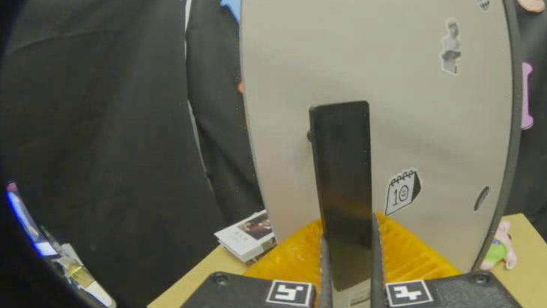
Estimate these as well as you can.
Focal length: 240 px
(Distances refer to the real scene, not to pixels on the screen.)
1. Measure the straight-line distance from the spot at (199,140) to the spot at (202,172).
About 17.6 cm
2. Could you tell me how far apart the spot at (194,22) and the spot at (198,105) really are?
About 45.5 cm
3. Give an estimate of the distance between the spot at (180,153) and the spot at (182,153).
About 1.2 cm
